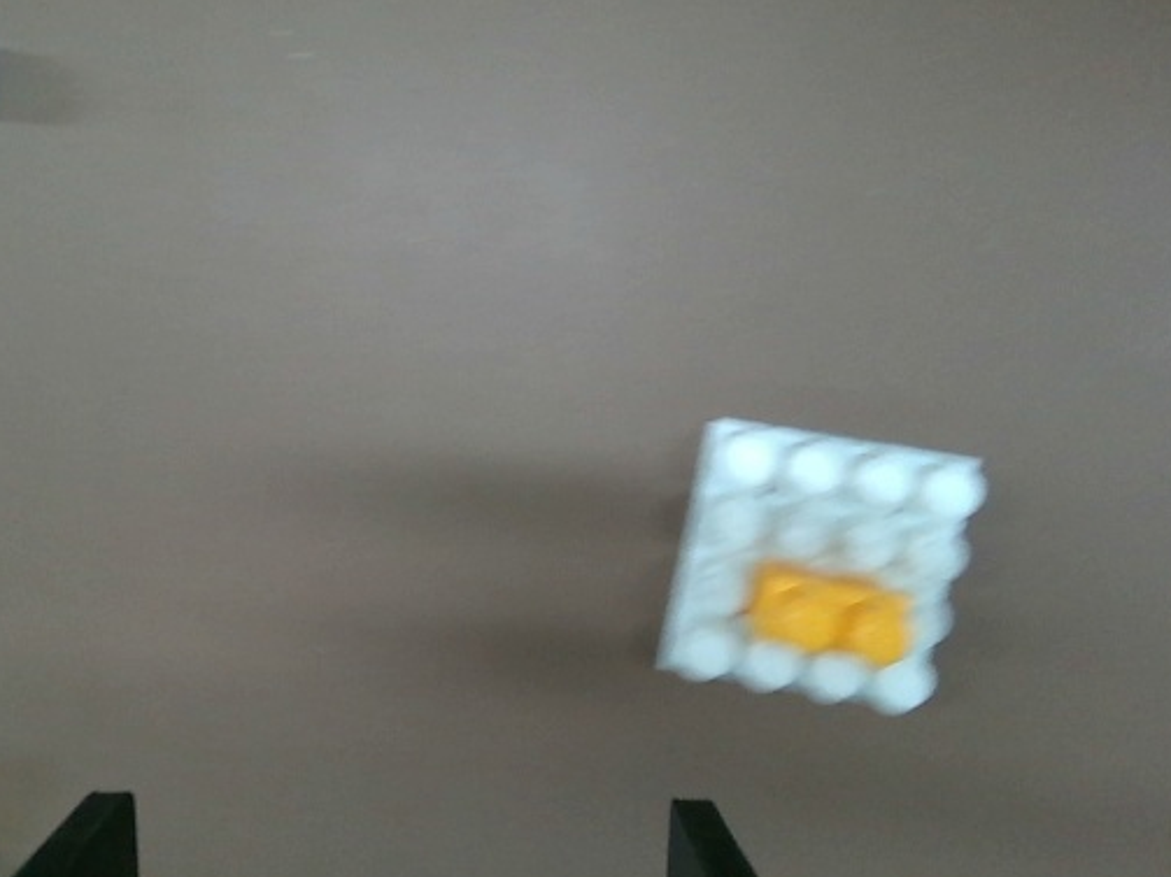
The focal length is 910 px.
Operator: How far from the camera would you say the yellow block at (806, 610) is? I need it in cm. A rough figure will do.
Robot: Roughly 41 centimetres.
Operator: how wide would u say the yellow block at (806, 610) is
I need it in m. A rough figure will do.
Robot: I'd estimate 0.04 metres.
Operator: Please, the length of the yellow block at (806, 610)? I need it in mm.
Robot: It measures roughly 70 millimetres.
